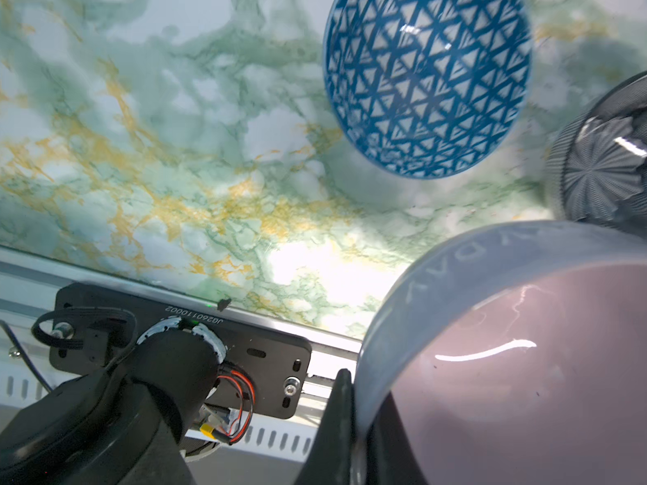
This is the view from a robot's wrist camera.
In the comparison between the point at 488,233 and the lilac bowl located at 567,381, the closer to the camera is the point at 488,233.
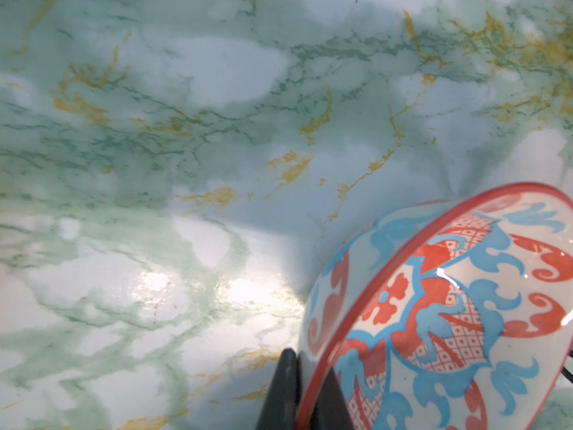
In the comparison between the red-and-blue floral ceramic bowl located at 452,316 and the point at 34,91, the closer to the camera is the point at 34,91.
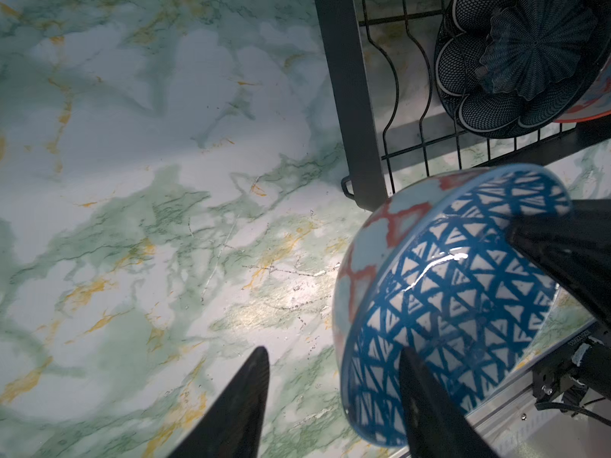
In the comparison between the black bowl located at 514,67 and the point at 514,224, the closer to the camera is the point at 514,224.
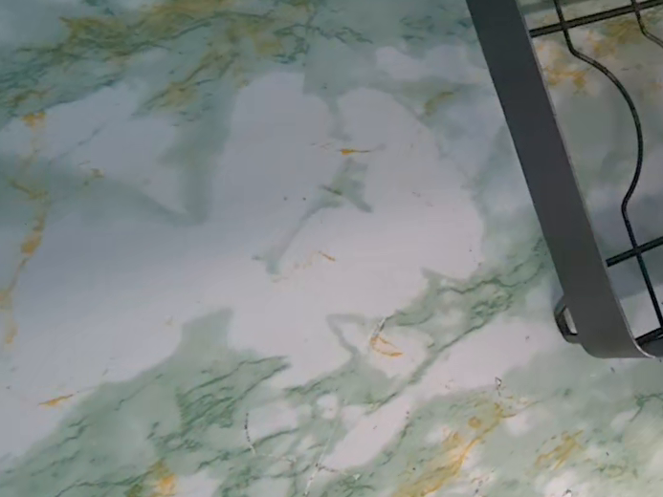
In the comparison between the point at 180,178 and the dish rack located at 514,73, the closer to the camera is the dish rack located at 514,73.
